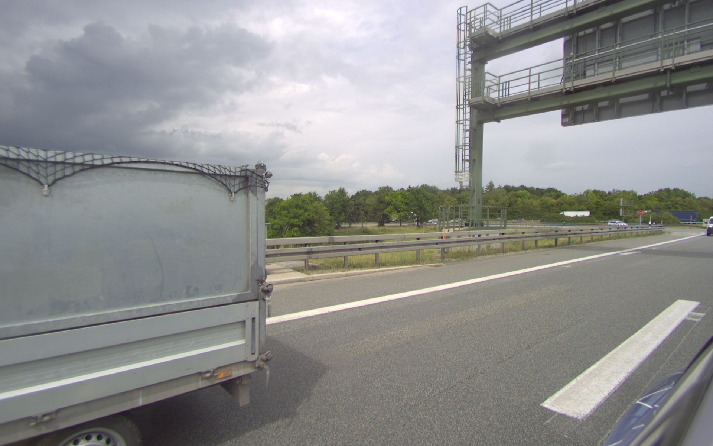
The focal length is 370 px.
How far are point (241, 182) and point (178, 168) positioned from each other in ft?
1.31

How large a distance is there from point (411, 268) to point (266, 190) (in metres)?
8.88

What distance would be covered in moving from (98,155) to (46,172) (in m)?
0.22

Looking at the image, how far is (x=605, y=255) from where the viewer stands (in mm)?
14252

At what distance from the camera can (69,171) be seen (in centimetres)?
173

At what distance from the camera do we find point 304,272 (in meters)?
9.11

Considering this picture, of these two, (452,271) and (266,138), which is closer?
(266,138)

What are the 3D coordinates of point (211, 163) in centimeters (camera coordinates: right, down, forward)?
(-82, -31, 216)

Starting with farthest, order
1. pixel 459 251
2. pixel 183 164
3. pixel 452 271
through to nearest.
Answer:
pixel 459 251 > pixel 452 271 > pixel 183 164

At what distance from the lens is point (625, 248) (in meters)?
17.3

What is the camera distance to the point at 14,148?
5.19ft

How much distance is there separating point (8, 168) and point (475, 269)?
34.4 feet

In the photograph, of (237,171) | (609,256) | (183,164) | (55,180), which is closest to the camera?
(55,180)

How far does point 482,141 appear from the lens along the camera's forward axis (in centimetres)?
1797

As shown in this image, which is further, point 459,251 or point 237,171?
point 459,251

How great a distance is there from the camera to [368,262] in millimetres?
11308

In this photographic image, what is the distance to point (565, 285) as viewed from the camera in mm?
7981

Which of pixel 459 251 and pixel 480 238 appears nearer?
pixel 480 238

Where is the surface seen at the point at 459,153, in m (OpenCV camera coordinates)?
(4.99, -2.90, 17.01)

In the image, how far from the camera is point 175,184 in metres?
2.07

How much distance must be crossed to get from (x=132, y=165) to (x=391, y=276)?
7837 mm

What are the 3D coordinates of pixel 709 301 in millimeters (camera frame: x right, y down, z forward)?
(6287, 1401, 6483)

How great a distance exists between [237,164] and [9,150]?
107cm
